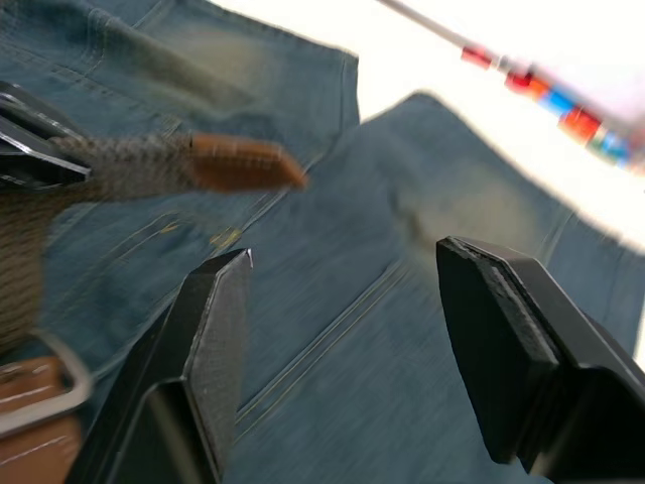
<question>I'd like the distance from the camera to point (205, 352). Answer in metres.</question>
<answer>0.067 metres</answer>
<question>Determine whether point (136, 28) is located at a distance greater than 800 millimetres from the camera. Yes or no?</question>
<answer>no</answer>
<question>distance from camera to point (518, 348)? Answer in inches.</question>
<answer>2.5 inches</answer>
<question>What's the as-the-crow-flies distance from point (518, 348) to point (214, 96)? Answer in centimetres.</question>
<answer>32.4 centimetres</answer>
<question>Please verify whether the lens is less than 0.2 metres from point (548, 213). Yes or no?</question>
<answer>no</answer>
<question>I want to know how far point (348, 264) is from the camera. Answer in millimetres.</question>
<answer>271 millimetres</answer>
